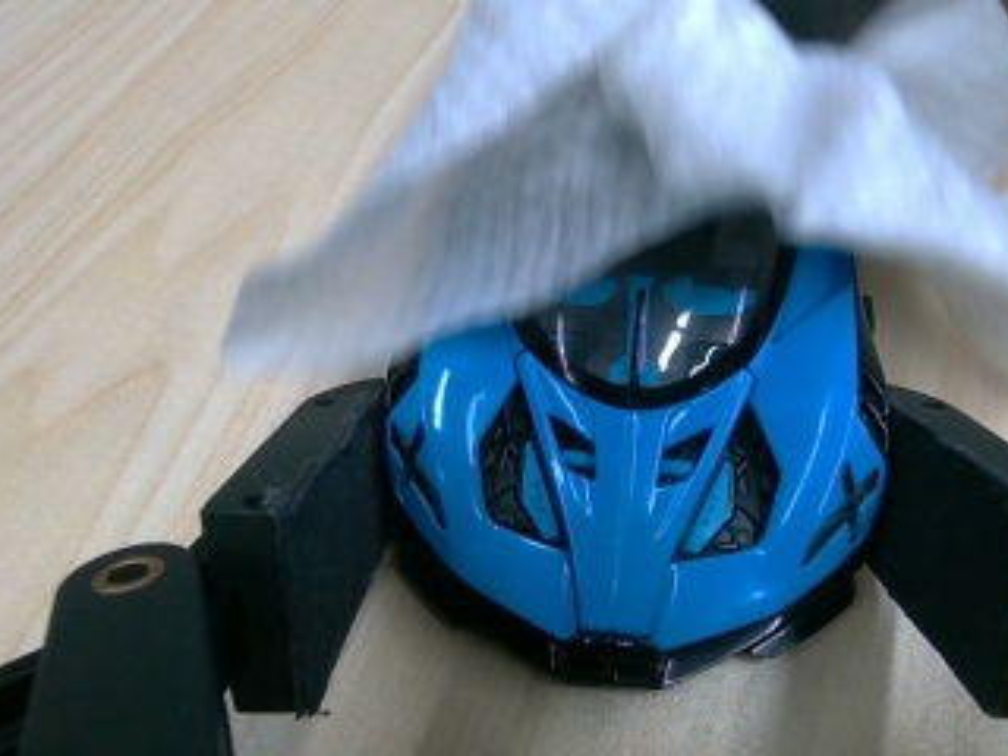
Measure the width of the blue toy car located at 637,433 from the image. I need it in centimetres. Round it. 6 cm
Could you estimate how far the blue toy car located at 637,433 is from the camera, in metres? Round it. 0.08 m
